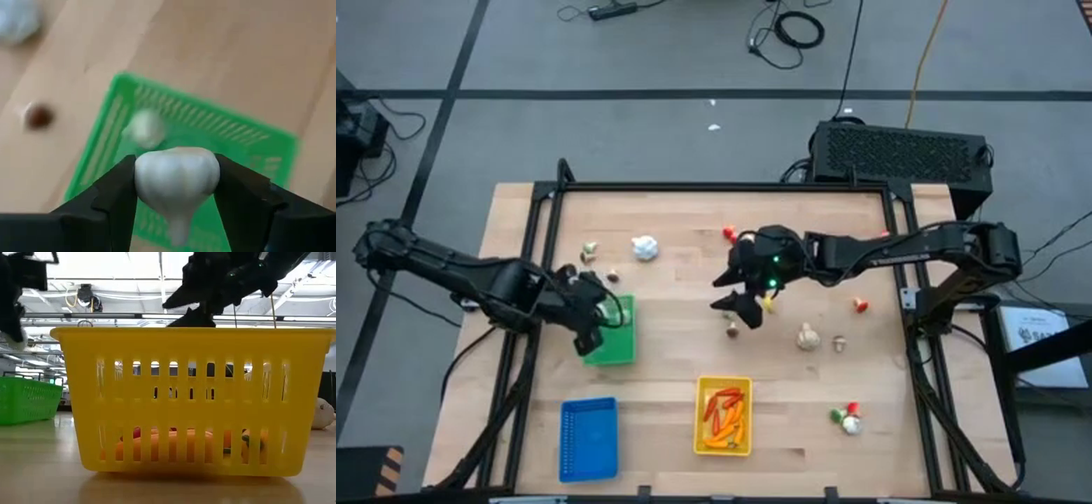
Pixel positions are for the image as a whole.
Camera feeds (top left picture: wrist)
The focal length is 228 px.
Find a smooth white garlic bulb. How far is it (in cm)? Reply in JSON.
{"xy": [176, 176], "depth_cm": 8.6}
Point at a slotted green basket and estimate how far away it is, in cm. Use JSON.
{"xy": [233, 150], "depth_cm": 22.6}
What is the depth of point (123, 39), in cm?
24.1
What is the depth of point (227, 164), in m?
0.091
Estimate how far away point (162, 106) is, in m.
0.204
